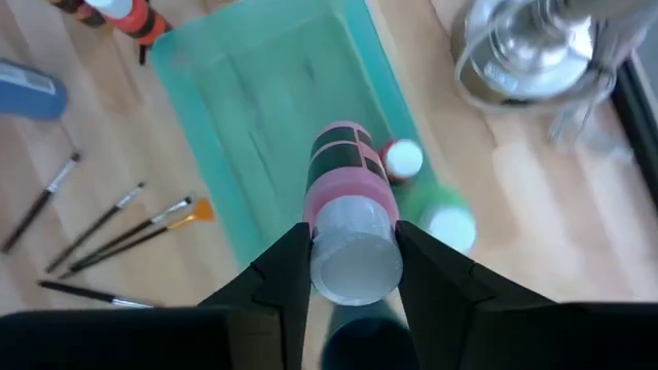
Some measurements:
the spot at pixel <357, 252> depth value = 8.8 centimetres
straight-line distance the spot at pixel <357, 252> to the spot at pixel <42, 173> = 40.2 centimetres
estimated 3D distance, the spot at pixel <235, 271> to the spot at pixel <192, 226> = 6.6 centimetres
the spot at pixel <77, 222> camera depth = 34.8 centimetres
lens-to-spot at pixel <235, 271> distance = 35.1 centimetres
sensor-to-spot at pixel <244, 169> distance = 34.8 centimetres
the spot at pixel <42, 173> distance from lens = 34.6 centimetres
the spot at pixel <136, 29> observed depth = 28.1 centimetres
